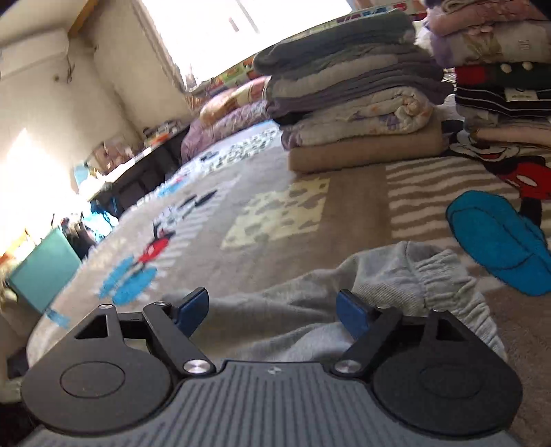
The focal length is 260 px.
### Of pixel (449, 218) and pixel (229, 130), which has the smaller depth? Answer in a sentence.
Of pixel (449, 218) and pixel (229, 130), the camera is closer to pixel (449, 218).

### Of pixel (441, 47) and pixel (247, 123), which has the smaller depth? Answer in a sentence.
Of pixel (441, 47) and pixel (247, 123), the camera is closer to pixel (441, 47).

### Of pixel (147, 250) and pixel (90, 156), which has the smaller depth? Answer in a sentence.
Of pixel (147, 250) and pixel (90, 156), the camera is closer to pixel (147, 250).

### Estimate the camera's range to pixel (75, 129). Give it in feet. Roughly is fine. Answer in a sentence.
From where the picture was taken, pixel (75, 129) is about 5 feet away.

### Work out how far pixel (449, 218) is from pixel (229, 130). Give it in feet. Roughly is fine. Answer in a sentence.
The real-world distance between pixel (449, 218) and pixel (229, 130) is approximately 4 feet.

